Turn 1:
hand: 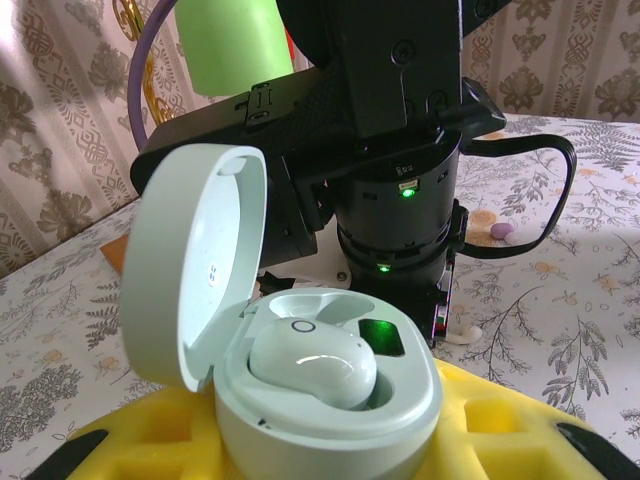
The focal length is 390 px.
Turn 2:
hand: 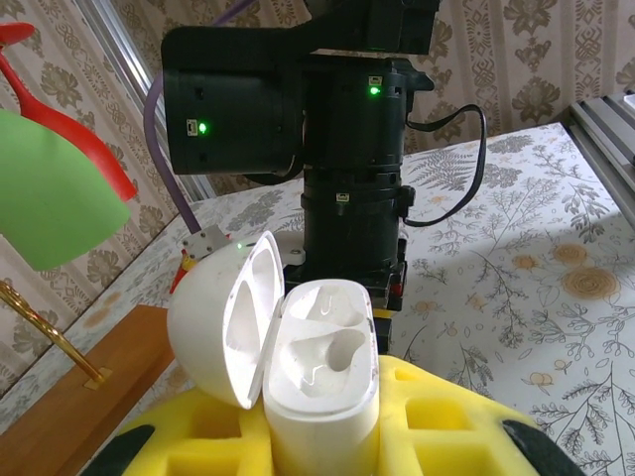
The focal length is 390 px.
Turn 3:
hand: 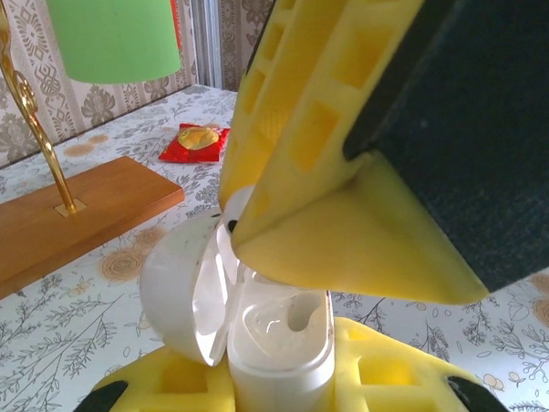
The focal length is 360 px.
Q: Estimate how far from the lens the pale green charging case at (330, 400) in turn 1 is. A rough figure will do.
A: 2 inches
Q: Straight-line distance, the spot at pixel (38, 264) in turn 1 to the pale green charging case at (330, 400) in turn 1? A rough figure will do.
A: 21 inches
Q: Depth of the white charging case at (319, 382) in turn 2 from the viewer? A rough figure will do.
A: 3 inches
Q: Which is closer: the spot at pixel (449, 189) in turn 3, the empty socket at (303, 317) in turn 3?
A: the spot at pixel (449, 189) in turn 3
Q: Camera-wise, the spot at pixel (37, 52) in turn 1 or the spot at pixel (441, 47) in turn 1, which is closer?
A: the spot at pixel (441, 47) in turn 1
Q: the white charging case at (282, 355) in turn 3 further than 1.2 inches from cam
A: yes
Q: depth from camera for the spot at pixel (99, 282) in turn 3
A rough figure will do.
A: 13 inches
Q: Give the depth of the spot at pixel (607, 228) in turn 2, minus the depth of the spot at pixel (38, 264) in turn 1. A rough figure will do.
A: -4 inches
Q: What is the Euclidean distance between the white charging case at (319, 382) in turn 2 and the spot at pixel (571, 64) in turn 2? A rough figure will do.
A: 27 inches
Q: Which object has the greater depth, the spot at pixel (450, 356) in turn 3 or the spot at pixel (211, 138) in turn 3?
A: the spot at pixel (211, 138) in turn 3
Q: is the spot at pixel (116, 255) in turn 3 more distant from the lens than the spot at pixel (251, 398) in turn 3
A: yes
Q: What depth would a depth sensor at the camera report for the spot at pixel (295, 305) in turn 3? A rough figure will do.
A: 3 inches
